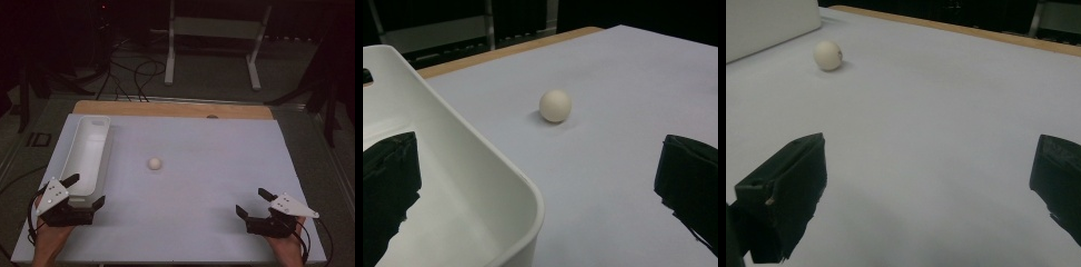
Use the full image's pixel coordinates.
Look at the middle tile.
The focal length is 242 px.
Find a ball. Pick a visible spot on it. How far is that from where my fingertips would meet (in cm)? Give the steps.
Where the fingertips would meet: pixel (535, 149), depth ≈ 11.4 cm
Ball: pixel (554, 104), depth ≈ 28.7 cm
Forward = object depth - fingertip depth = 28.7 - 11.4 = 17.3 cm
Right of the fingertips ≈ 3.7 cm
Down from the fingertips ≈ -4.1 cm
Straight-line distance = √(forward² + right² + down²) = √(17.3² + 3.7² + (-4.1)²) = 18.2 cm
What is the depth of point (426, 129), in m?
0.252
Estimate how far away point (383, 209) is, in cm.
6.8
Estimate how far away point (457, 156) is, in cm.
18.6
